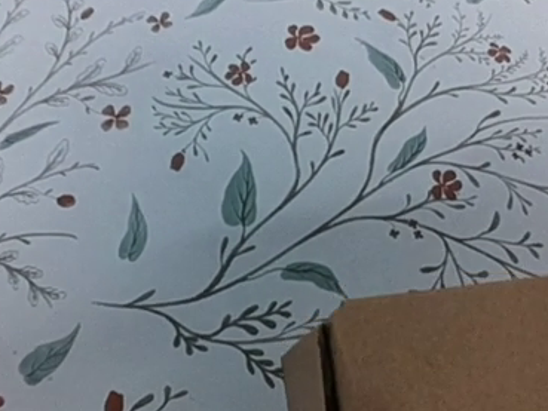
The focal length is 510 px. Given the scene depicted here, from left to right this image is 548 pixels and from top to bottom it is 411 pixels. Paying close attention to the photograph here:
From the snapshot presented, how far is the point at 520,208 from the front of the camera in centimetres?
21.2

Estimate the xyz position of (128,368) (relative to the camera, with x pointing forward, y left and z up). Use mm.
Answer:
(180, 56, -61)

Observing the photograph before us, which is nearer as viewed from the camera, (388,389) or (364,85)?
(388,389)

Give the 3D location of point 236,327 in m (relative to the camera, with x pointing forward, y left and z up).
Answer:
(0.188, 0.014, -0.046)

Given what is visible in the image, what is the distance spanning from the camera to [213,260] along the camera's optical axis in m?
0.196

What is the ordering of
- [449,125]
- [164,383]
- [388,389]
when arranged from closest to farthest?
[388,389] < [164,383] < [449,125]

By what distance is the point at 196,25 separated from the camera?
0.758 ft

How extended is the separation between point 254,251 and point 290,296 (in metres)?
0.022

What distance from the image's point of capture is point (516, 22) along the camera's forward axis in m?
0.249

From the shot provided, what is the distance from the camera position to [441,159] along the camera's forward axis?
21.7 cm

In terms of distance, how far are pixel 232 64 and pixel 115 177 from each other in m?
0.073

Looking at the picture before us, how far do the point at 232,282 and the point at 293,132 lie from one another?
6.9cm

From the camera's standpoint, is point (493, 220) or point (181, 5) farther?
point (181, 5)

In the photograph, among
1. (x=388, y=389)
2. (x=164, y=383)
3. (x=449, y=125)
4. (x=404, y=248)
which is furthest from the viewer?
(x=449, y=125)

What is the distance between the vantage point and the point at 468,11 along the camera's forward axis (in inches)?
9.77

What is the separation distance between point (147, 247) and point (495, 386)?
0.473 feet

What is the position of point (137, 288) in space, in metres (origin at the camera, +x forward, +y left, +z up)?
(0.190, 0.053, -0.032)

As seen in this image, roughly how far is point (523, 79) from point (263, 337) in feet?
0.604

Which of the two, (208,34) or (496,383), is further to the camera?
(208,34)

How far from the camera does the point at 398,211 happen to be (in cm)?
20.7

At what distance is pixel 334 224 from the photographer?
203mm

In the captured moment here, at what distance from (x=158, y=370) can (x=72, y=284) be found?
0.159 feet

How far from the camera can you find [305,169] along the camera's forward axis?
0.690 ft
